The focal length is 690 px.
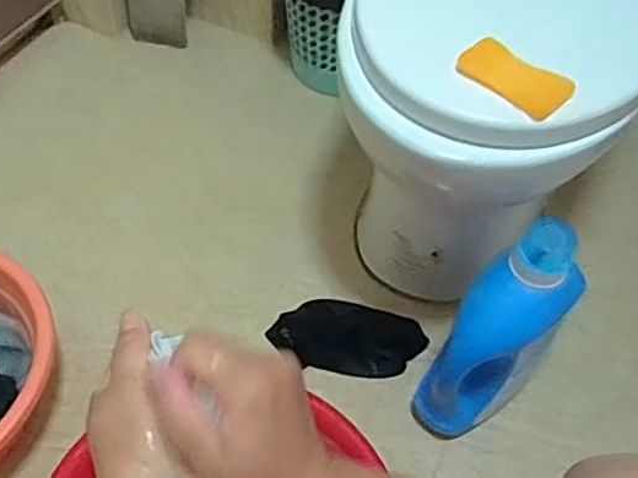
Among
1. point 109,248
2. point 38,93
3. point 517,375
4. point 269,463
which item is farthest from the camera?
point 38,93

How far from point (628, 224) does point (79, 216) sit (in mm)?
839

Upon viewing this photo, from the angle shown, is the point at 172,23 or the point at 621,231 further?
the point at 172,23

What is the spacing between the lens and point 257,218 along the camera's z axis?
1.063 metres

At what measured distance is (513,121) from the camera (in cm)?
63.6

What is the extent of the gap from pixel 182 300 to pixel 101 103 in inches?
16.81

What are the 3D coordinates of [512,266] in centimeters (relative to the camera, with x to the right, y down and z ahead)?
(20.2, 2.9, 73.5)

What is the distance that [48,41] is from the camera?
1.262m

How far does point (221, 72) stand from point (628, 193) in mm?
736

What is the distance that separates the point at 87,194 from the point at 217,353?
2.683 ft

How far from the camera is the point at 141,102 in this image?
1.227 m

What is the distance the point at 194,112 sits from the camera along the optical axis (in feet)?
4.089

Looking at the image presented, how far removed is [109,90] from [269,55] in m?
0.302

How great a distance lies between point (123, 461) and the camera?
35.3 cm

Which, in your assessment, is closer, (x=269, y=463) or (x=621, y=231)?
(x=269, y=463)

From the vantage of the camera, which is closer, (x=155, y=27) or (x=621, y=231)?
(x=621, y=231)

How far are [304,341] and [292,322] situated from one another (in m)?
0.030

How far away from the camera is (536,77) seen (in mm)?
663

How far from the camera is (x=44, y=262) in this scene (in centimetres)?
100.4

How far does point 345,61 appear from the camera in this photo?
70.8 centimetres

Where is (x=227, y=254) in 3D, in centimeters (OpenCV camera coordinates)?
(-13.7, 2.3, 103.9)

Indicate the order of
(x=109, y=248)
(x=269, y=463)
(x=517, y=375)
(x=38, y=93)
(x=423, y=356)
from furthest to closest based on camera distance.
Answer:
1. (x=38, y=93)
2. (x=109, y=248)
3. (x=423, y=356)
4. (x=517, y=375)
5. (x=269, y=463)

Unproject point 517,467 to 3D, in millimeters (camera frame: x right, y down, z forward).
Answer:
(244, 282, 867)
